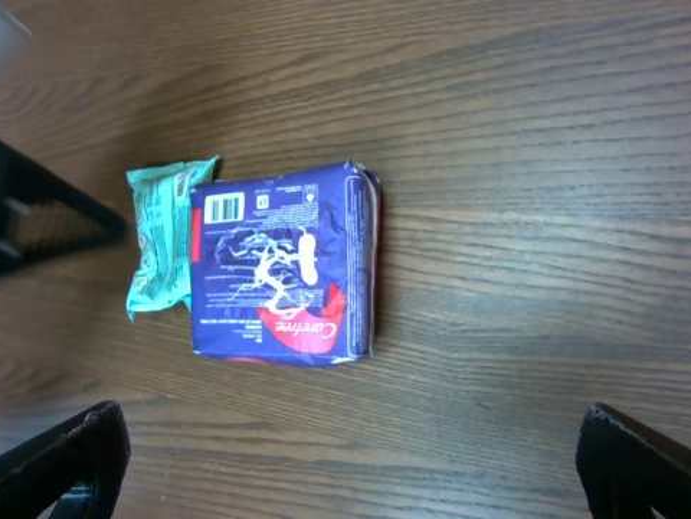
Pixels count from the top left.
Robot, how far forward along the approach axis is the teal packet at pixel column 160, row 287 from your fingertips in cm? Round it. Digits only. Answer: 25
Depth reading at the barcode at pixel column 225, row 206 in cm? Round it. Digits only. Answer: 31
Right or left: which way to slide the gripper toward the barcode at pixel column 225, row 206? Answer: left
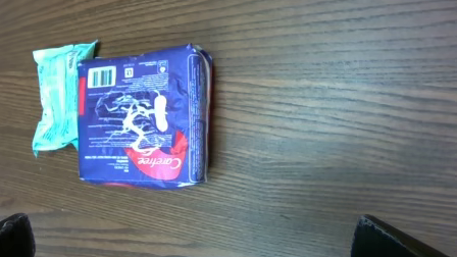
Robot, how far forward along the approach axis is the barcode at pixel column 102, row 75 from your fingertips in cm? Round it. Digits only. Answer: 22
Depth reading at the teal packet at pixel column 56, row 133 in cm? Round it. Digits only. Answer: 36
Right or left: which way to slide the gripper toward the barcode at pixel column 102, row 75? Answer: left
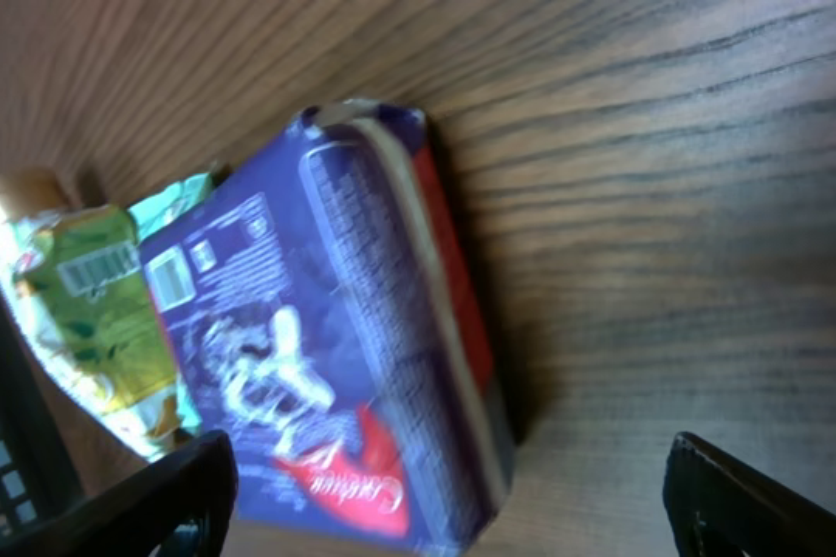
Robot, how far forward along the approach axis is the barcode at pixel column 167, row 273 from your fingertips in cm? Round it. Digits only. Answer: 9
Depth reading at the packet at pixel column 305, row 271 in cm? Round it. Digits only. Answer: 13
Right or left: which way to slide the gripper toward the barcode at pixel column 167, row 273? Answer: left
